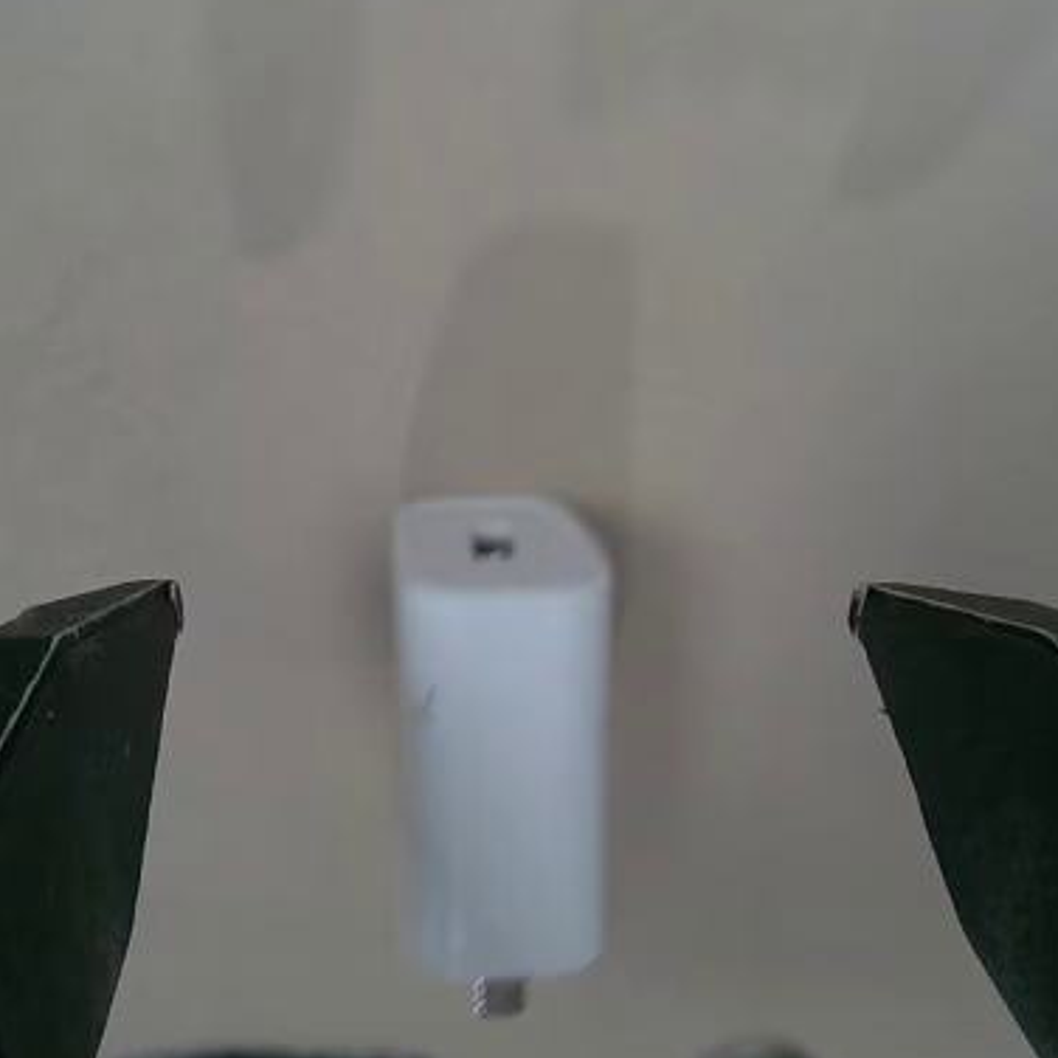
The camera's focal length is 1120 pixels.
- How wide is the white charger from the gripper's point of view? [mm] Number only.
= 25
- distance from camera to the white charger? [mm] Number only.
= 132
- Length of the white charger (longest side)? [mm] Number only.
= 63
